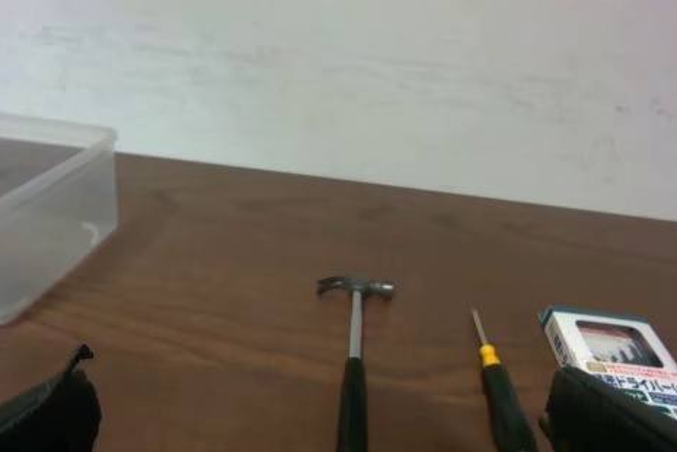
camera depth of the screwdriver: 0.281 m
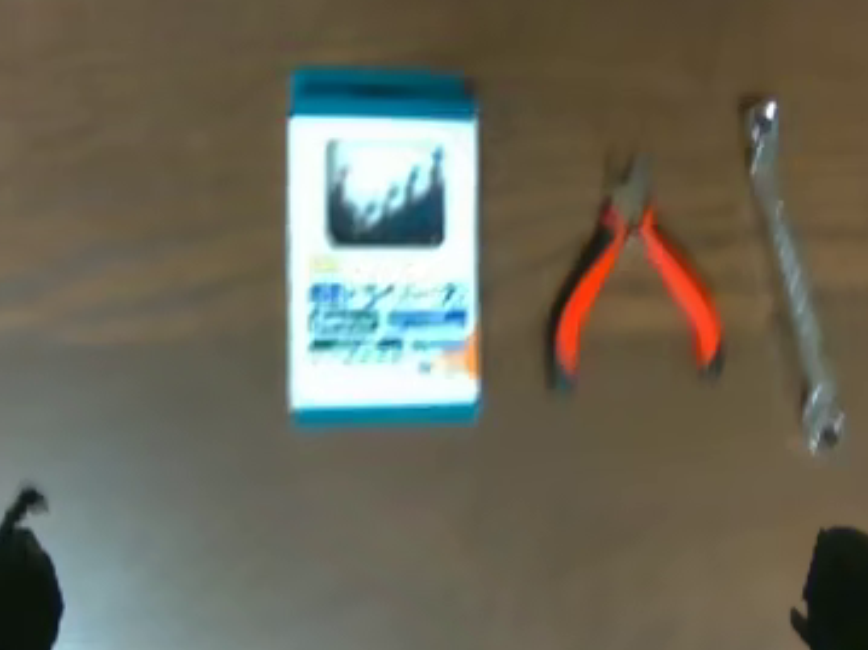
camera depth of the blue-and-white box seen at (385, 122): 0.314 m
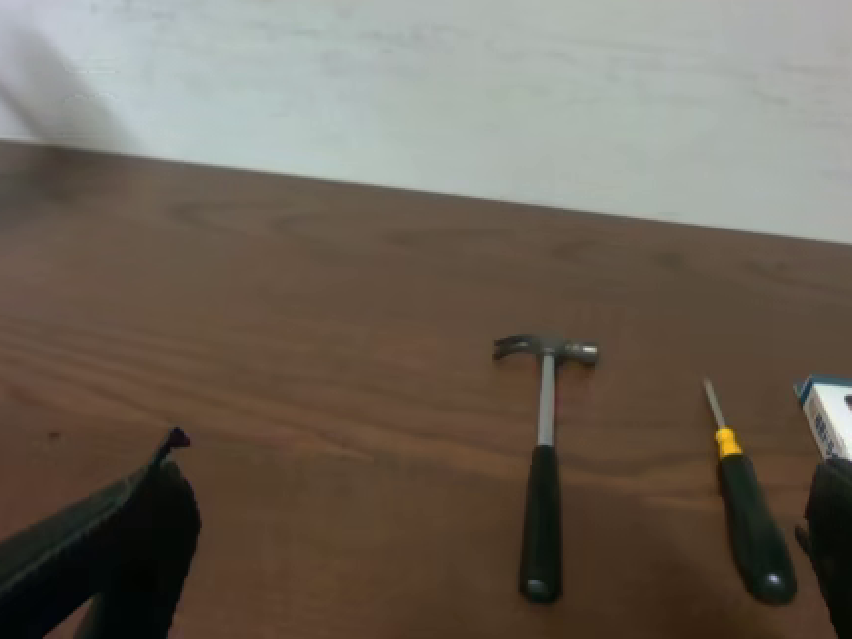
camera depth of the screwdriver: 0.279 m
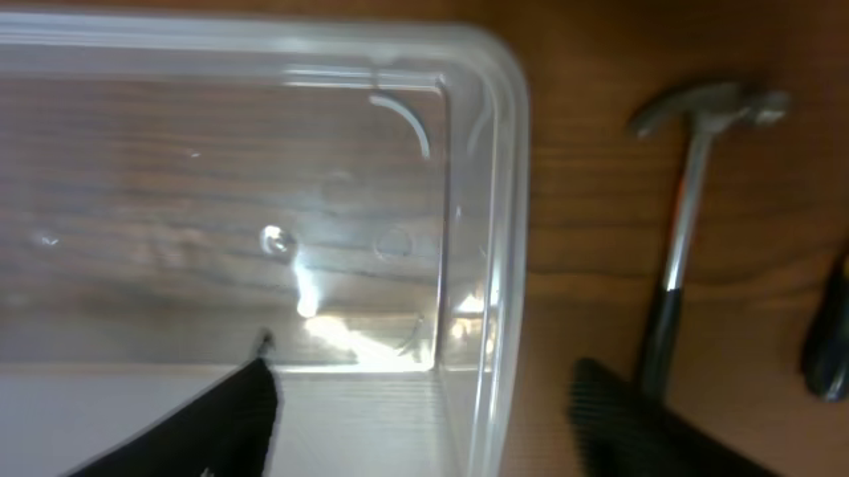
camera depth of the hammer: 0.196 m
